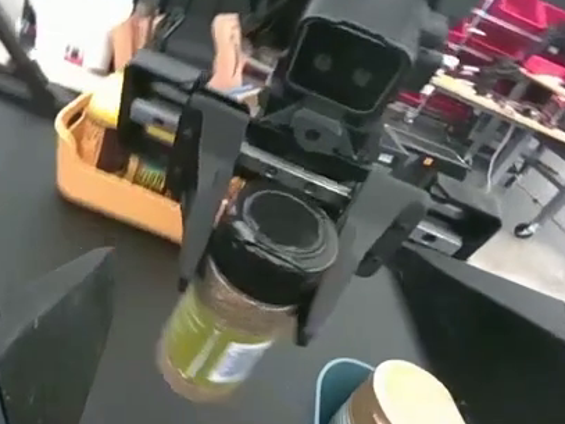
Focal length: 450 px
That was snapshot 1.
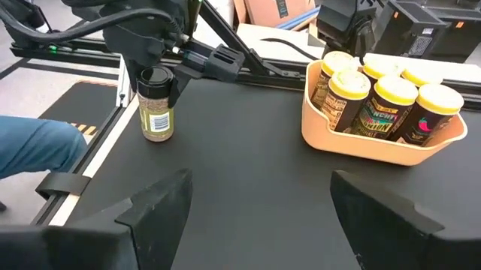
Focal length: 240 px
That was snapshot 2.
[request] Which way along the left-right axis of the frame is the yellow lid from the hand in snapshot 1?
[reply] Right
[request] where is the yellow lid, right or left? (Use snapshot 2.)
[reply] Right
